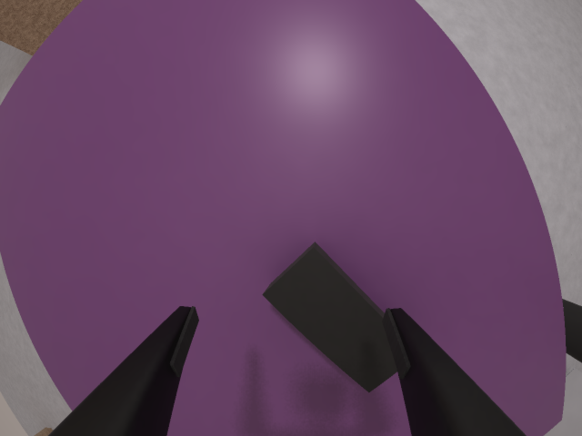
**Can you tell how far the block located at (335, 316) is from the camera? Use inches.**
6.8 inches

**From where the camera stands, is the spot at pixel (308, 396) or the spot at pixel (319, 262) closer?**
the spot at pixel (319, 262)

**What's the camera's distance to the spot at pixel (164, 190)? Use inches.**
8.6 inches

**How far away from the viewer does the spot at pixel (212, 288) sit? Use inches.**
8.5 inches

